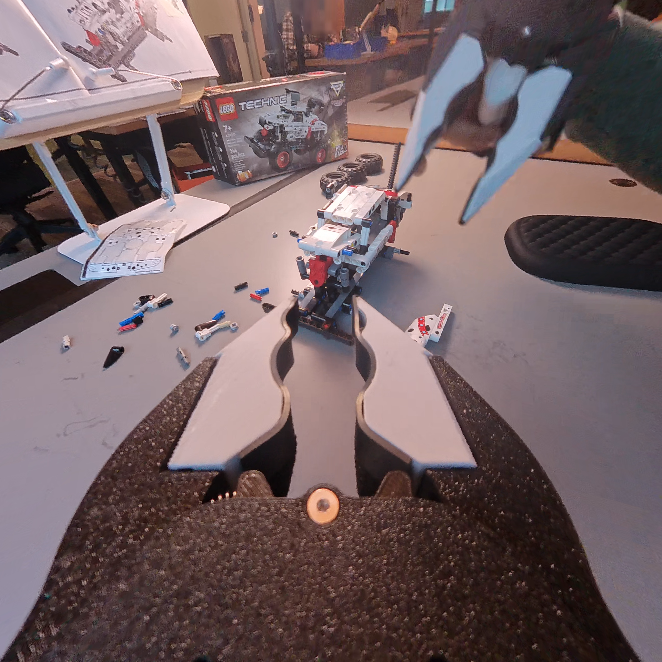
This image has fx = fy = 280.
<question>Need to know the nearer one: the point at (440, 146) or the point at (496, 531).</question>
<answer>The point at (496, 531)</answer>
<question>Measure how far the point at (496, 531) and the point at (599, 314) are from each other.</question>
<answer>Roughly 31.5 cm</answer>
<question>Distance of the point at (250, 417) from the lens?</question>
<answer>Roughly 7.4 cm</answer>
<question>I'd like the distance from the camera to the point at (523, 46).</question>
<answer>Roughly 18.2 cm</answer>
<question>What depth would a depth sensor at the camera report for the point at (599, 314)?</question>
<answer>Roughly 26.5 cm</answer>
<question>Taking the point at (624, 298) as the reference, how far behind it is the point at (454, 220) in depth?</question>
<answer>Roughly 13.0 cm</answer>
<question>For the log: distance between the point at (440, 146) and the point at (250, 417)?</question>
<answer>Roughly 75.6 cm</answer>
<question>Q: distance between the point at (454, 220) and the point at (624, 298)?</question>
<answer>Roughly 21.5 cm</answer>
